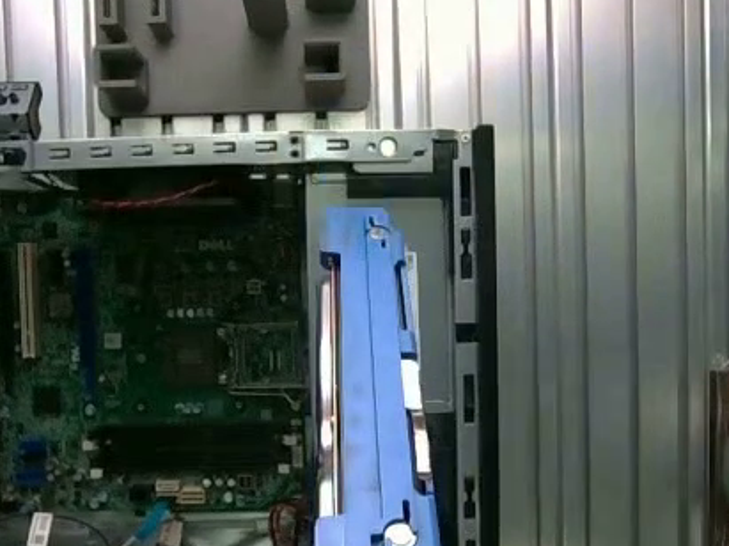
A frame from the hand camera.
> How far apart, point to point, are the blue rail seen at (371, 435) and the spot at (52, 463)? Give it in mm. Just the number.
436
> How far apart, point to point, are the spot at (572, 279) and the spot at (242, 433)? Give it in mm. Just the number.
282
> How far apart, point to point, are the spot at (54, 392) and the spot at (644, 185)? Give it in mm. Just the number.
483
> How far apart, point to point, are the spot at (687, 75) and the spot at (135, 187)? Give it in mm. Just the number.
433
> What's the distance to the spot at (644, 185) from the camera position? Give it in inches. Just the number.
22.3
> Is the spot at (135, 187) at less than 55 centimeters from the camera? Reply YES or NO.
YES.
